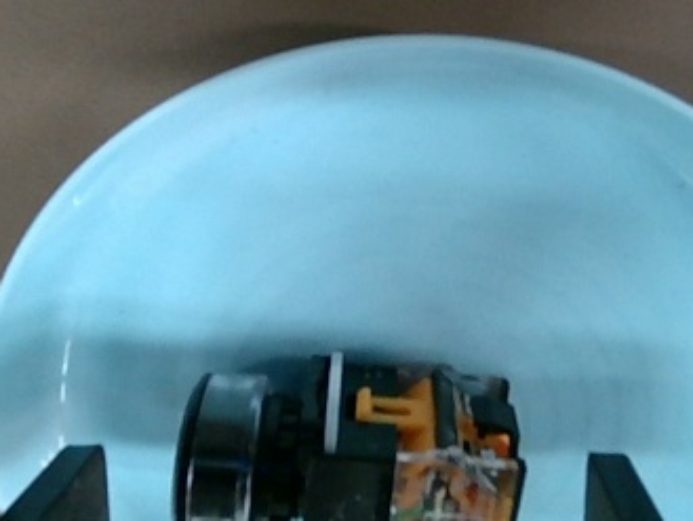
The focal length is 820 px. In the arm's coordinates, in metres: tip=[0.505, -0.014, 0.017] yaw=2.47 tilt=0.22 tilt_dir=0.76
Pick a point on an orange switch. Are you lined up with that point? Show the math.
Orange switch: at (350, 481)
Going straight down, the gripper lands at: (353, 471)
Error right in the picture: about 0.000 m
Error up in the picture: about 0.004 m
Picture right, in the arm's axes = (cos(yaw), sin(yaw)) = (cos(2.47), sin(2.47)) = (-0.783, 0.622)
Picture up, in the arm's axes = (-sin(yaw), cos(yaw)) = (-0.622, -0.783)
Move = error right * picture right + error up * picture up = 0.000 * (-0.783, 0.622) + 0.004 * (-0.622, -0.783) = (-0.002, -0.003) m
New position = tip + move = (0.505, -0.014) + (-0.002, -0.003) = (0.503, -0.017) m
Length of the move = sqrt((-0.002)^2 + (-0.003)^2) = 0.004 m
Lined up (within 0.02 m)? 0.004 < 0.02, so yes
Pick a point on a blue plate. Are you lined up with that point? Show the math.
Blue plate: at (611, 211)
Going straight down, the gripper lands at: (353, 471)
Error right in the picture: about 0.051 m
Error up in the picture: about 0.050 m
Picture right, in the arm's axes = (cos(yaw), sin(yaw)) = (cos(2.47), sin(2.47)) = (-0.783, 0.622)
Picture up, in the arm's axes = (-sin(yaw), cos(yaw)) = (-0.622, -0.783)
Move = error right * picture right + error up * picture up = 0.051 * (-0.783, 0.622) + 0.050 * (-0.622, -0.783) = (-0.071, -0.007) m
New position = tip + move = (0.505, -0.014) + (-0.071, -0.007) = (0.434, -0.021) m
Length of the move = sqrt((-0.071)^2 + (-0.007)^2) = 0.071 m
Lined up (within 0.02 m)? 0.071 >= 0.02, so no
